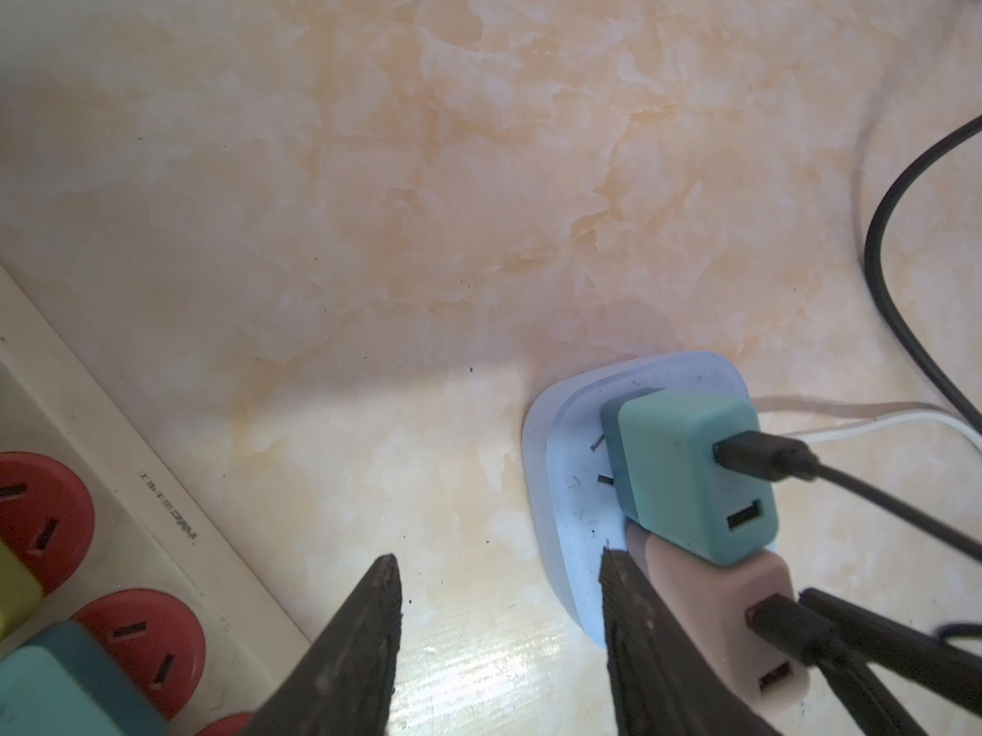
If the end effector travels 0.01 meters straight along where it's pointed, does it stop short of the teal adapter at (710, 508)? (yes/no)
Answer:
Yes
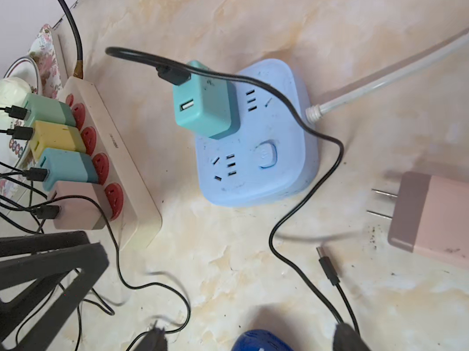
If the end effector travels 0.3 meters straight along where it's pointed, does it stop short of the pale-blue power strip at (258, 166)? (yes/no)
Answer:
No
